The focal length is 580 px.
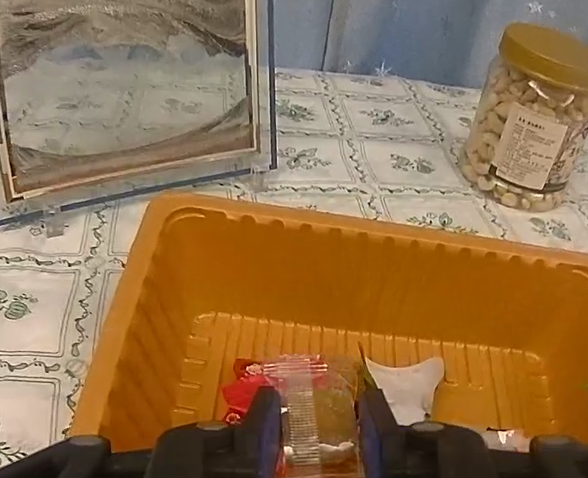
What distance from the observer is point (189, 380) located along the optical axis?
295mm

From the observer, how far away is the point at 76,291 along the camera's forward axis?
32.9 centimetres

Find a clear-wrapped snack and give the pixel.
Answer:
(318,430)

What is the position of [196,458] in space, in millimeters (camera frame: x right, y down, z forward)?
(-16, 35, 88)

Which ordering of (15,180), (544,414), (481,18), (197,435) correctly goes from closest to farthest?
1. (197,435)
2. (544,414)
3. (15,180)
4. (481,18)

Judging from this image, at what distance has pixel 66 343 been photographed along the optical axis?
29.8cm

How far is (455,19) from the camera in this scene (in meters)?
0.665

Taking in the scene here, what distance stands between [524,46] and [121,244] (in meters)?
0.327

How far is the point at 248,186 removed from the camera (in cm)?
43.8

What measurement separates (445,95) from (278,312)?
1.333 feet

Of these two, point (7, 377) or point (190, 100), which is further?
point (190, 100)

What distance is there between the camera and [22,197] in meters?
0.351

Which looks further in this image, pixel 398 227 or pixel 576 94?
pixel 576 94

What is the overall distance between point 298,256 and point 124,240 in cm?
12.7

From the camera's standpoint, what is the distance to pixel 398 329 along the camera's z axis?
33.4 centimetres

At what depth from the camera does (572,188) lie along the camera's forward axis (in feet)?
1.650

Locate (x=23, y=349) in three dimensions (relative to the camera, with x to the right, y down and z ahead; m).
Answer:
(-0.150, 0.060, 0.291)

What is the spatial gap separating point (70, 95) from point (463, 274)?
0.879ft

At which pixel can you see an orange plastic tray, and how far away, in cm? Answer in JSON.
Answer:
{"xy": [377, 265], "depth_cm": 31.3}
